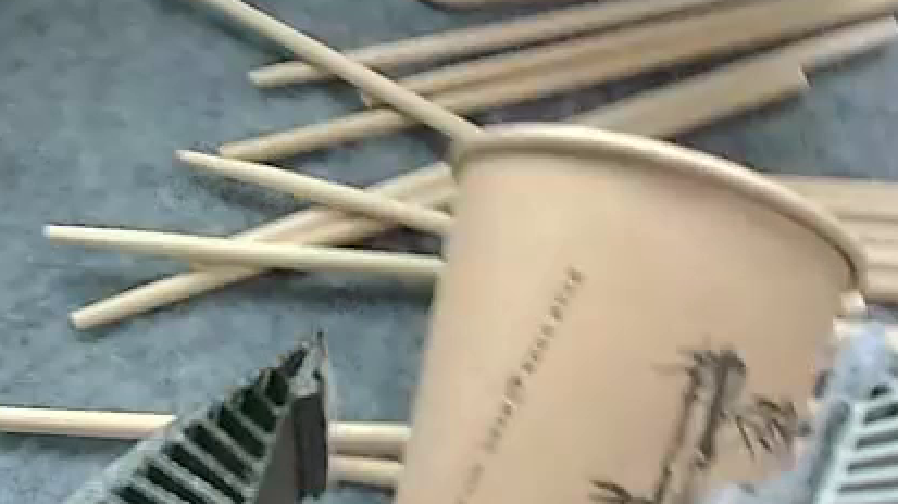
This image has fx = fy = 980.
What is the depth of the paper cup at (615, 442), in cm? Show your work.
True size ≈ 5.7 cm
Edge pixels: (416, 406), (775, 472)
Size in the image = sqrt((775 - 416)^2 + (472 - 406)^2) = 365 px
Depth = focal length * true size / size in the image = 980 * 5.7 / 365 = 15.3 cm
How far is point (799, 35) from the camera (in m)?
0.26
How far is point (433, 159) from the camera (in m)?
0.26
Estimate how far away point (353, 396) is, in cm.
22.7
